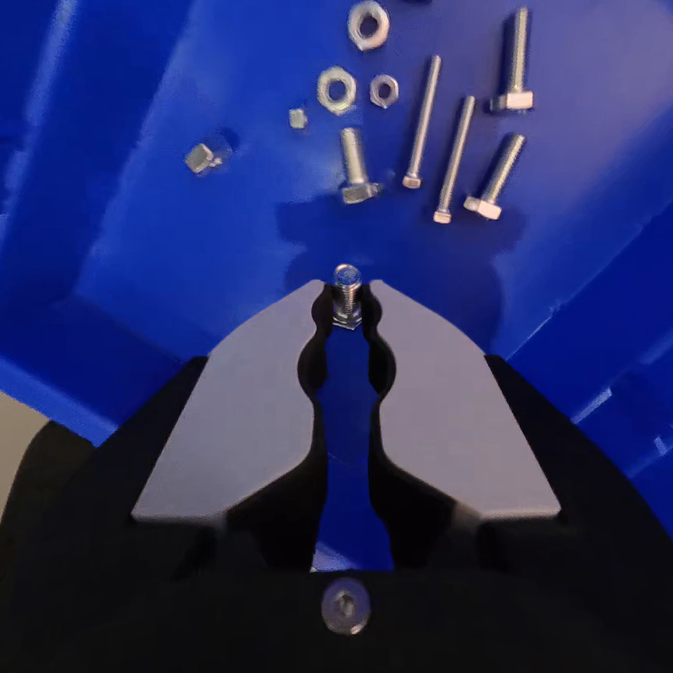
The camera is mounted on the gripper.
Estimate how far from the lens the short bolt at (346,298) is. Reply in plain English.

The short bolt at (346,298) is at a depth of 5.2 in.

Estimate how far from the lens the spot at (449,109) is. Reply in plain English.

The spot at (449,109) is at a depth of 5.9 in.

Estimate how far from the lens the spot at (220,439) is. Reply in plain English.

The spot at (220,439) is at a depth of 3.1 in.

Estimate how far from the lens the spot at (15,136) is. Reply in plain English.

The spot at (15,136) is at a depth of 4.9 in.

